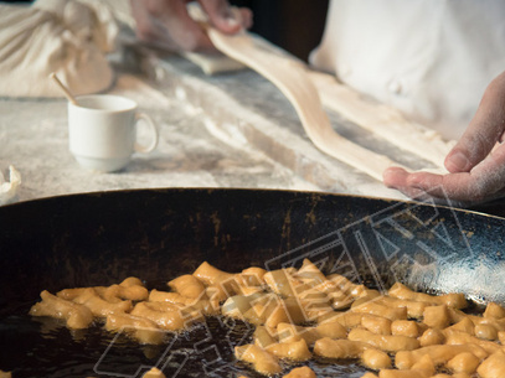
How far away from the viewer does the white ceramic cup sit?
1.2 m

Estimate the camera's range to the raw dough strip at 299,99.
1.3 m

